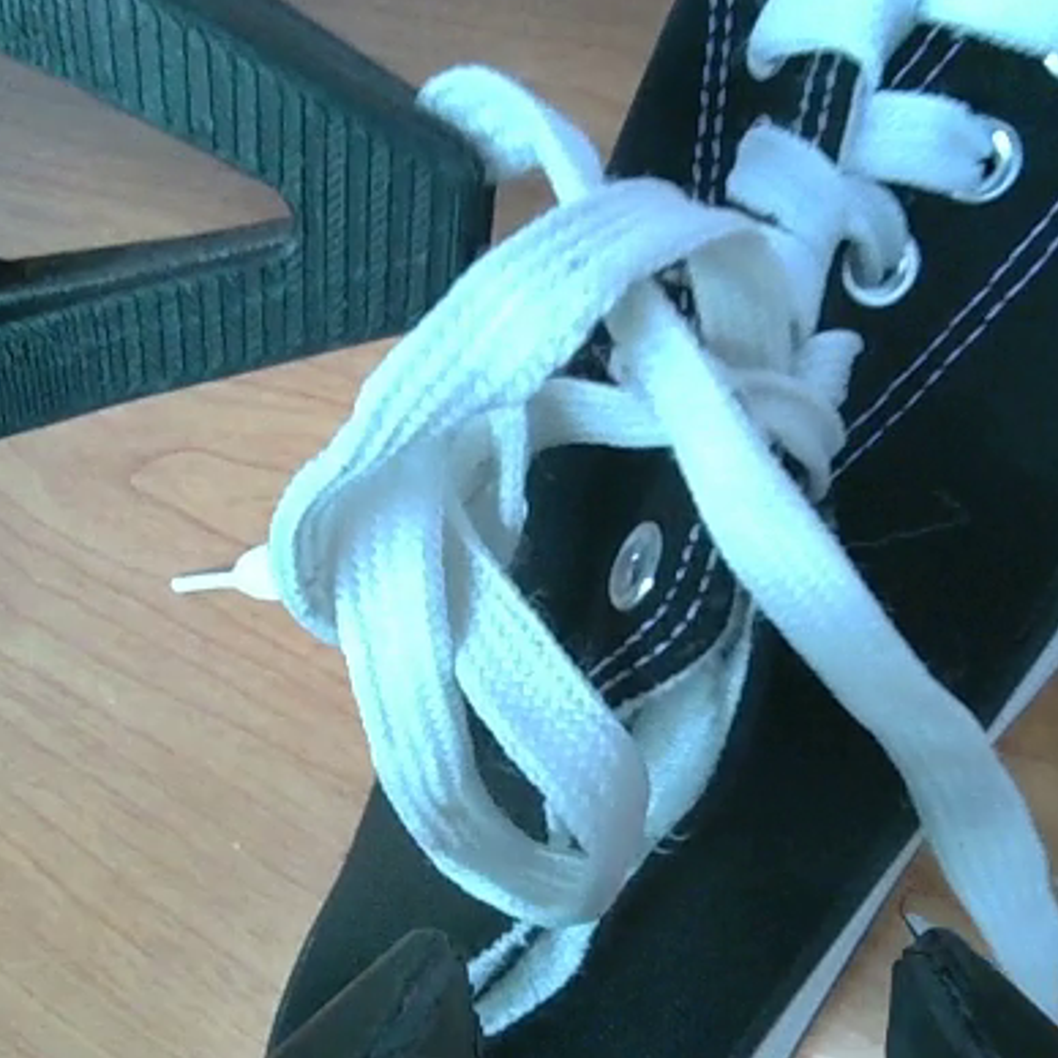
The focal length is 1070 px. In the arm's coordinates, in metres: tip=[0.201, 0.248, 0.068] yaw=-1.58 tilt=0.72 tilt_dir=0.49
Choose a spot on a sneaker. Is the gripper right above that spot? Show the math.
Sneaker: pixel (942, 500)
Going straight down, the gripper lands at: (781, 944)
Offset right in the picture ≈ 0.020 m
Offset up in the picture ≈ 0.051 m
Picture right, in the arm's axes = (cos(yaw), sin(yaw)) = (cos(-1.58), sin(-1.58)) = (-0.009, -1.000)
Picture up, in the arm's axes = (-sin(yaw), cos(yaw)) = (1.000, -0.009)
Move = offset right · picture right + offset up · picture up = 0.020 · (-0.009, -1.000) + 0.051 · (1.000, -0.009) = (0.051, -0.020) m
Target = tip + move = (0.201, 0.248) + (0.051, -0.020) = (0.252, 0.228) m
Length of the move = √(0.051² + (-0.020)²) = 0.055 m
Lined up (within 0.02 m)? 0.055 ≥ 0.02, so no
